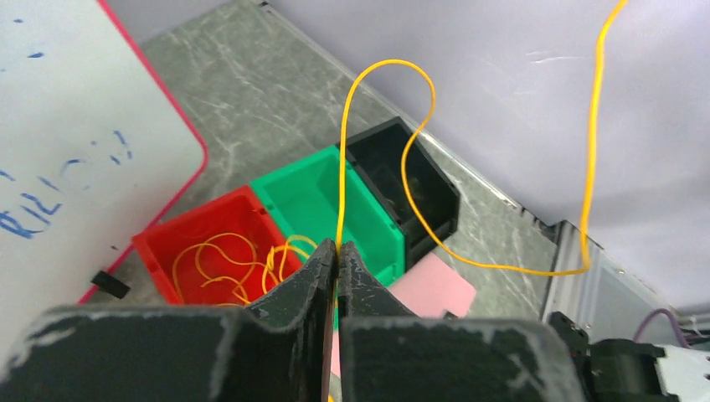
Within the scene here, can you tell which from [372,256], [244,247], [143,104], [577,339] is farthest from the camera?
[577,339]

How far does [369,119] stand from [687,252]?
57.2cm

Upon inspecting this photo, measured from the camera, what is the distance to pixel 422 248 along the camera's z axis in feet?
1.56

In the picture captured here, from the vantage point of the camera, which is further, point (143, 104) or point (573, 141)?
point (573, 141)

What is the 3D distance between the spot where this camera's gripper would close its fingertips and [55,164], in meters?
0.28

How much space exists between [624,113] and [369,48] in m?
0.40

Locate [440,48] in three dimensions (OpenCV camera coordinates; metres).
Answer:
(0.137, -0.245, 0.569)

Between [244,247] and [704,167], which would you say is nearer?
[244,247]

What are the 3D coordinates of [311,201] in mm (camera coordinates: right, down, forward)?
(-57, -2, 488)

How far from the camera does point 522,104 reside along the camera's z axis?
0.56 metres

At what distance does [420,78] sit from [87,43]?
1.564 feet

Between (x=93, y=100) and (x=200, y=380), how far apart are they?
0.36 metres

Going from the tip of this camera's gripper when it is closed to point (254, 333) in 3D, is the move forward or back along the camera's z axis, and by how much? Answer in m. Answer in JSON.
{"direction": "back", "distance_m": 0.111}

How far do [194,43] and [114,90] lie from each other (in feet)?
0.85

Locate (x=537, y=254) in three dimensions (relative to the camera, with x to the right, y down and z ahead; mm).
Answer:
(311, 86, 610)

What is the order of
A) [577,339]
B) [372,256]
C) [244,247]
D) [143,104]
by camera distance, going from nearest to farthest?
[143,104] → [244,247] → [372,256] → [577,339]

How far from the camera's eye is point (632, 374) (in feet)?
1.28

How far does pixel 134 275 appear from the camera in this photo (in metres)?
0.38

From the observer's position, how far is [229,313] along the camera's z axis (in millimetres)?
34

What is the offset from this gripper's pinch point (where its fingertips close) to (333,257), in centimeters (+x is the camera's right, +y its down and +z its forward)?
(-0.1, 0.0, -3.0)

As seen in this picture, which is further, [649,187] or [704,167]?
[649,187]

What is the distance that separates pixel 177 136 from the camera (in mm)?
380

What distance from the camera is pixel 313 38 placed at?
26.62 inches

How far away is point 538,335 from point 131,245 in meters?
0.40

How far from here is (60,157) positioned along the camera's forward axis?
0.952ft

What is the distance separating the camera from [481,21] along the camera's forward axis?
0.51 metres

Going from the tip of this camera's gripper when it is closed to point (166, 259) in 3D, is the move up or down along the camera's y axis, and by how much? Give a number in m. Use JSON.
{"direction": "down", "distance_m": 0.041}
